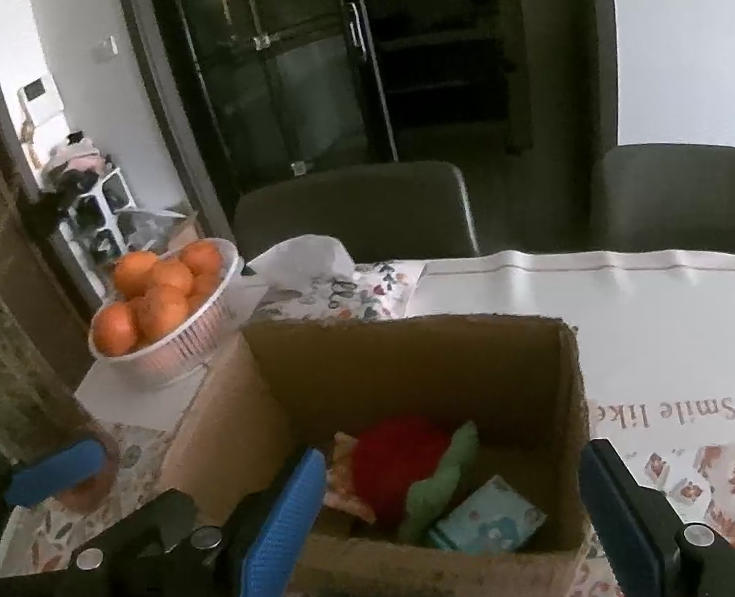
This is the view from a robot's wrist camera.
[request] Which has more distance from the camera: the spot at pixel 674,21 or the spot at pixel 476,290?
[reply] The spot at pixel 674,21.
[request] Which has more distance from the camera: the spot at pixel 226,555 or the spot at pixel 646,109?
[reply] The spot at pixel 646,109.
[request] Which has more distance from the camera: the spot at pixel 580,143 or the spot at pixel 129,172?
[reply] The spot at pixel 129,172.
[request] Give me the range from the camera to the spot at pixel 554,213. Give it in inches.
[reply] Approximately 61.6 in.
